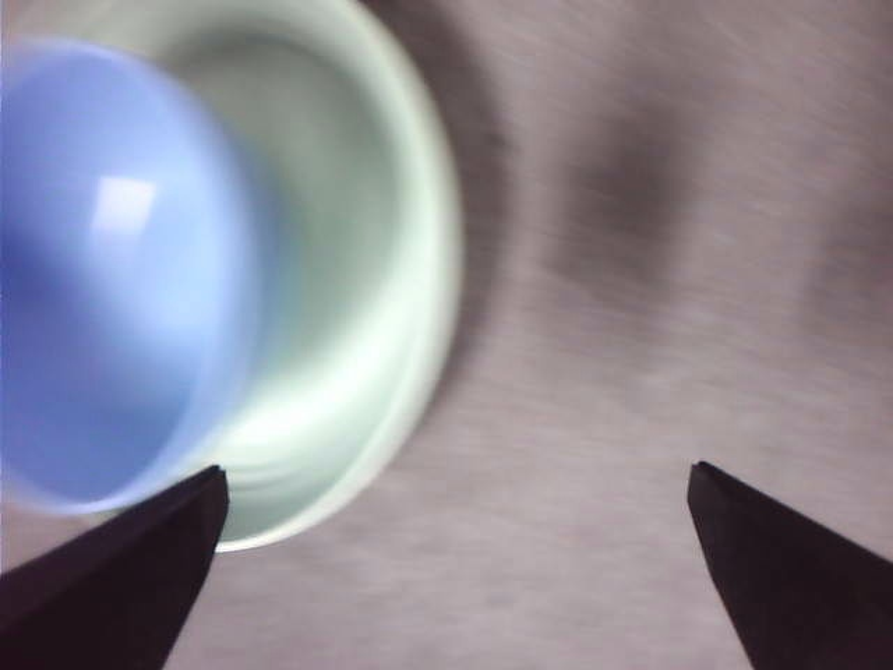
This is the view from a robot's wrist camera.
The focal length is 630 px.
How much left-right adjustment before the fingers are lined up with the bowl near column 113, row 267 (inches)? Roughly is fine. left 5
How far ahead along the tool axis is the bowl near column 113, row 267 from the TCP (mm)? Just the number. 128
